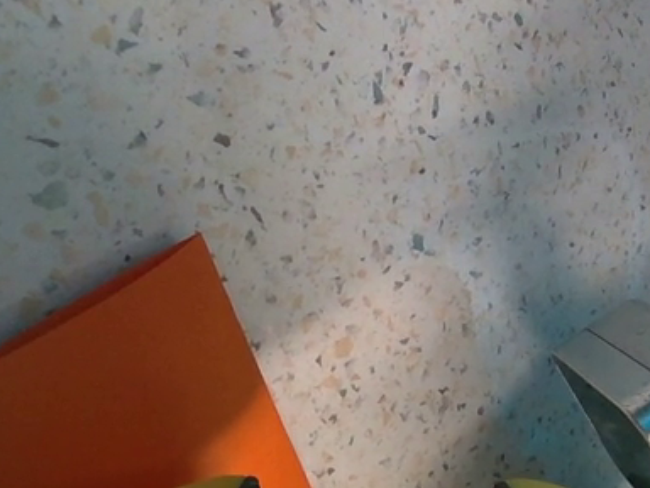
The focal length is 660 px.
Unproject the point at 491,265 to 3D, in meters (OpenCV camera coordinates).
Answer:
(0.039, 0.005, 0.152)

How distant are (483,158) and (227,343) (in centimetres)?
7.4

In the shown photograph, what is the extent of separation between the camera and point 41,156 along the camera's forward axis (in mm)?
90

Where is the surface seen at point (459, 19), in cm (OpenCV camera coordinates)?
(2.8, -4.7, 13.8)

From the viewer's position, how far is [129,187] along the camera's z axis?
0.321 feet

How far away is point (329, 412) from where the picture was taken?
0.125m

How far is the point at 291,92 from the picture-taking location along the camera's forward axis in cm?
11.4

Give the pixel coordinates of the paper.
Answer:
(46, 404)

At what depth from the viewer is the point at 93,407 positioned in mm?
93

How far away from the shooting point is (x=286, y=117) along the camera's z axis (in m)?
0.114

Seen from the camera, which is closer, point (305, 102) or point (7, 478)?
point (7, 478)

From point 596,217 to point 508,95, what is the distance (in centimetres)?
5.2

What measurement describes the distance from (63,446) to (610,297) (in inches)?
6.11

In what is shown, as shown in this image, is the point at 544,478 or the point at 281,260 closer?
the point at 281,260

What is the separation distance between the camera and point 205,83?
10.4cm

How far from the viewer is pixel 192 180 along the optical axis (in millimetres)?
104

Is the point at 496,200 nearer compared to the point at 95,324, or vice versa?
the point at 95,324

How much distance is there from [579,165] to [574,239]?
0.065 feet
